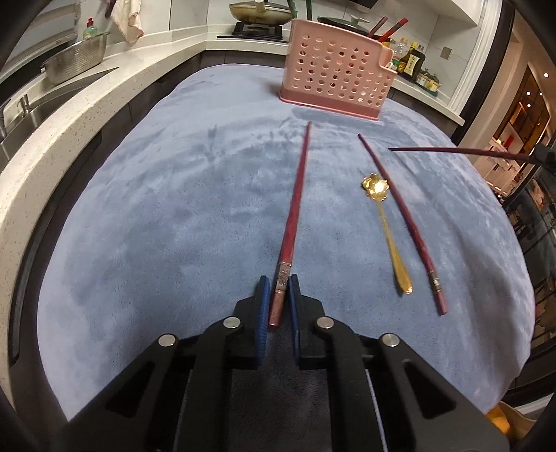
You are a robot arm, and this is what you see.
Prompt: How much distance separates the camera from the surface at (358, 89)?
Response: Maybe 278 millimeters.

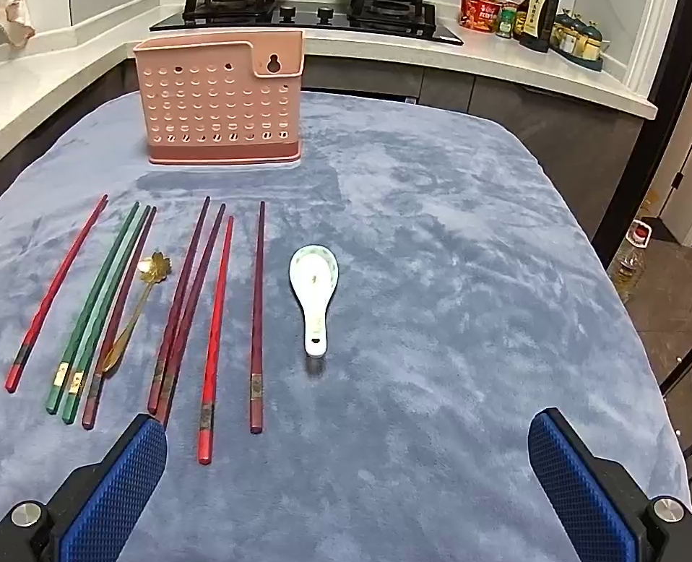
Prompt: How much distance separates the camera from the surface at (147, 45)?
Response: Maybe 426 millimeters.

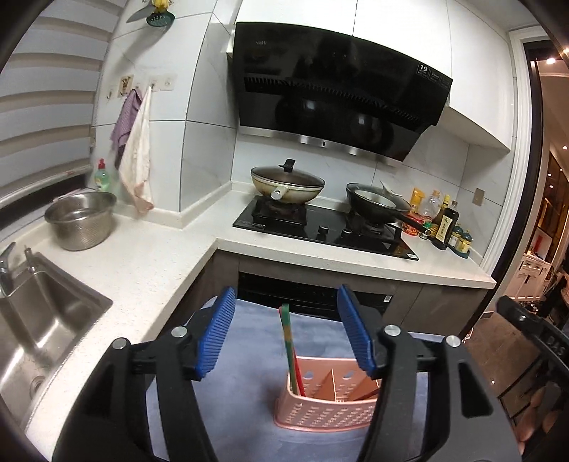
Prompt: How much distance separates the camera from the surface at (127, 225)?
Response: Maybe 622 millimeters.

